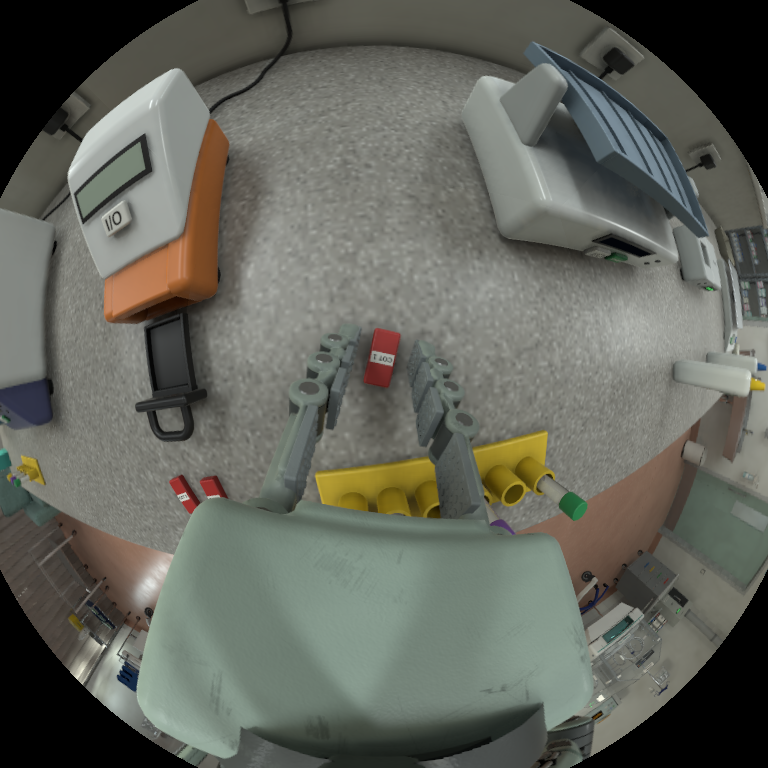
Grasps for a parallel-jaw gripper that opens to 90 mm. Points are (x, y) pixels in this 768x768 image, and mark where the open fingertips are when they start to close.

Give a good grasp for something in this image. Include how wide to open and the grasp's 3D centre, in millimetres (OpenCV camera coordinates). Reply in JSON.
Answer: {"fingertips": [[146, 386], [219, 365]], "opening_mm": 86, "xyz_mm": [-160, -6, 155]}

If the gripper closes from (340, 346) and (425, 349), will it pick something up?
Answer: Yes

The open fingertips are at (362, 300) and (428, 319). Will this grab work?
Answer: No

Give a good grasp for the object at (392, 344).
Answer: [[352, 351], [409, 363]]

